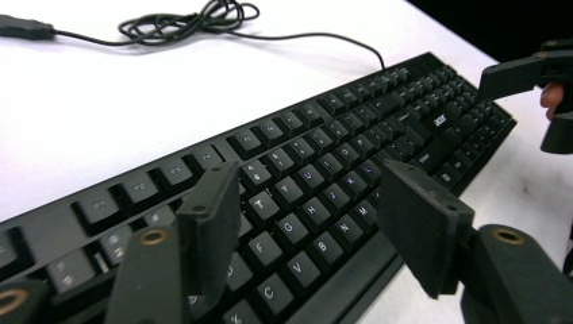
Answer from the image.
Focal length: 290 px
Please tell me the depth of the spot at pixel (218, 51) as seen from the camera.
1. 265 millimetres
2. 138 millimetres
1

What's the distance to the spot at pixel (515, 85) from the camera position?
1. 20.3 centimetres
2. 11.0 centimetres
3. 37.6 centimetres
1

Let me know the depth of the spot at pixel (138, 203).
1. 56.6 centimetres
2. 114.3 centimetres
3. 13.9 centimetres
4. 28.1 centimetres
3

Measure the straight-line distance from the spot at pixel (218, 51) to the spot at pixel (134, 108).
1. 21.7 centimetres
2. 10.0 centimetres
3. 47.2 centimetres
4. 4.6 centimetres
2

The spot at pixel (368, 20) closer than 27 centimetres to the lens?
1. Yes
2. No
2

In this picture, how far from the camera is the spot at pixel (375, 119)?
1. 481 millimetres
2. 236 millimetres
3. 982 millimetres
2

